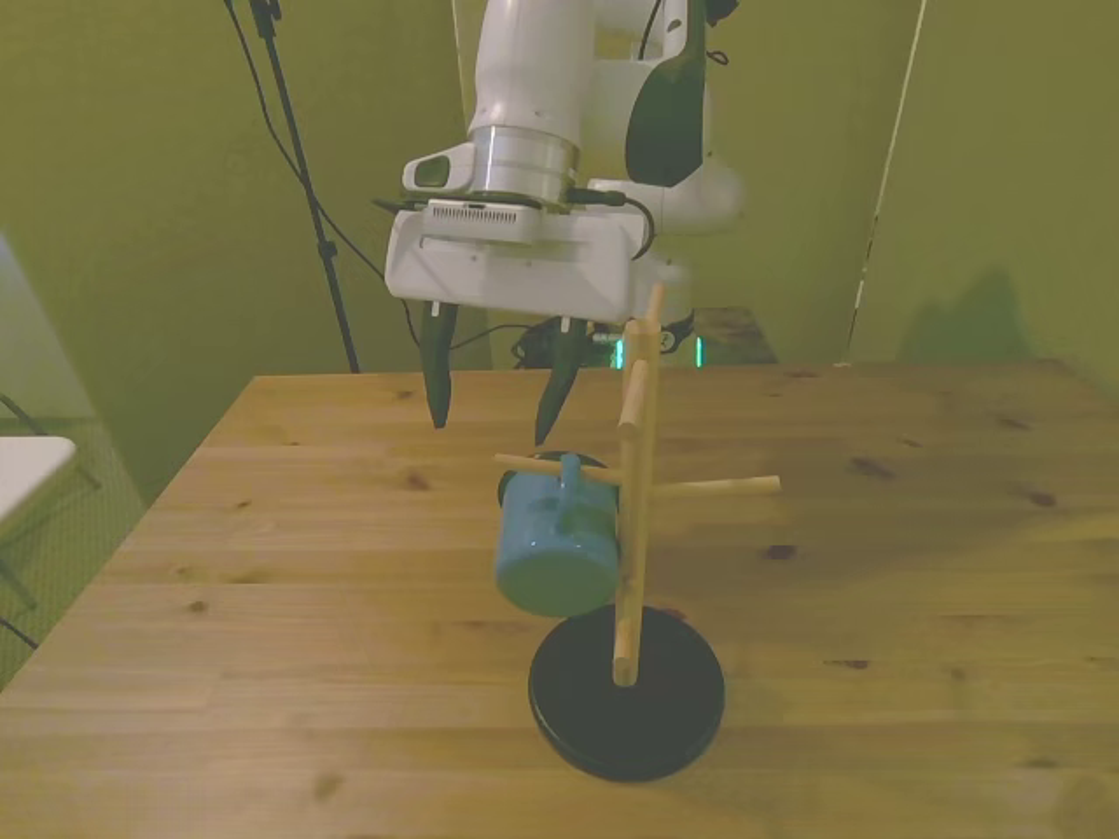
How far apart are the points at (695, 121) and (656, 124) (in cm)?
3.2
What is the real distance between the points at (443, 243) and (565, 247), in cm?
9.9
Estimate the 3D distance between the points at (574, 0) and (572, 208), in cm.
14.2
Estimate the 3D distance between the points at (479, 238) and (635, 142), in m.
0.149
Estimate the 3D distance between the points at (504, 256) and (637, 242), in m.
0.100
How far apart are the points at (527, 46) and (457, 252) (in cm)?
15.1
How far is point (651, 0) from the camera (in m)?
0.644
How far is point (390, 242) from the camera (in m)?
0.540
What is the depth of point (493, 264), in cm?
51.8
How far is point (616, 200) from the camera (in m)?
0.500
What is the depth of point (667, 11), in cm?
61.9
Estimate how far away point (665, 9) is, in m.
0.625
